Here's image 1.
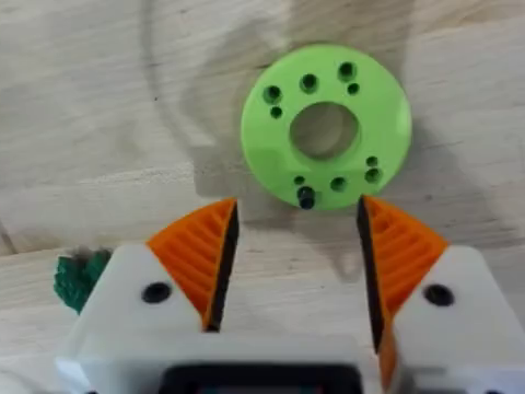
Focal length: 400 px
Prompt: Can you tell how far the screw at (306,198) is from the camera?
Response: 21.8 centimetres.

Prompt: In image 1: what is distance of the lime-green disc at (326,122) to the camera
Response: 22.0 centimetres.

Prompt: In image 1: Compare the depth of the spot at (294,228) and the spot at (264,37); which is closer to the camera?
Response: The spot at (264,37).

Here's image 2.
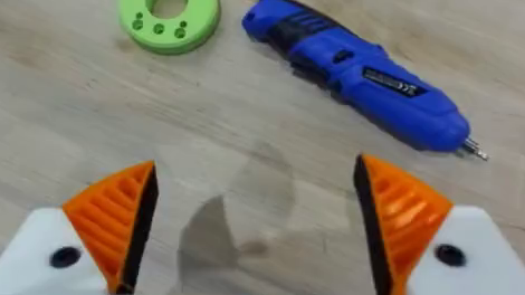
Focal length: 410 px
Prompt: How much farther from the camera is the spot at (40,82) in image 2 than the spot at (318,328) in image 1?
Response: 7.2 centimetres.

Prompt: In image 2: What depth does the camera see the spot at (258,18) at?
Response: 34.5 centimetres.

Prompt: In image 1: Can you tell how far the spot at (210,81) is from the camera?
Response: 22.0 centimetres.

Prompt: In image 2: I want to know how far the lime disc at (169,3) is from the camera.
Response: 37.9 centimetres.

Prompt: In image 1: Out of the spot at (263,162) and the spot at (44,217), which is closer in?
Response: The spot at (263,162).

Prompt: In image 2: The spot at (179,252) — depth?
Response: 33.6 centimetres.

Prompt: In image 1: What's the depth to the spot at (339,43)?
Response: 20.4 centimetres.

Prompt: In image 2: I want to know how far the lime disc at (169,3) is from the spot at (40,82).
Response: 13.7 centimetres.

